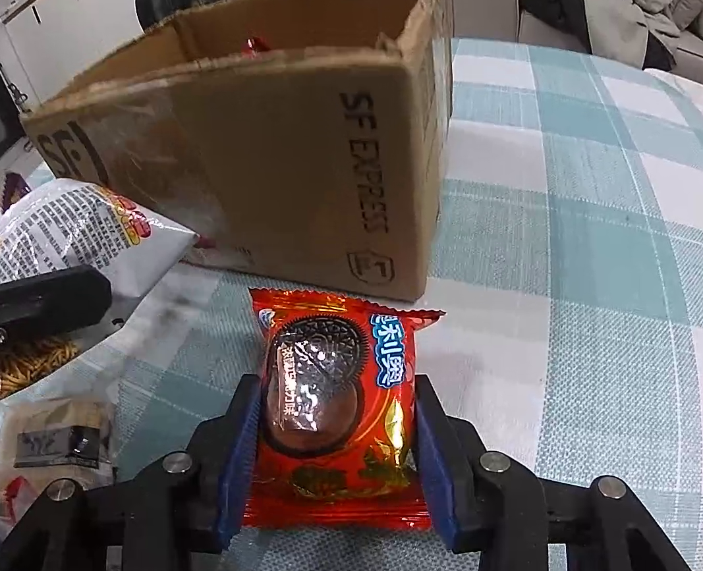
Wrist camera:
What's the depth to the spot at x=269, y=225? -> roughly 0.151 meters
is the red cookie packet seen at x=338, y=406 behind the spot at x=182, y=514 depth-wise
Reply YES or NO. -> YES
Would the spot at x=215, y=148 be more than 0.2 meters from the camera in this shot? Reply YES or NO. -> NO
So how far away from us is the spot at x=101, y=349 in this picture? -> roughly 0.175 meters
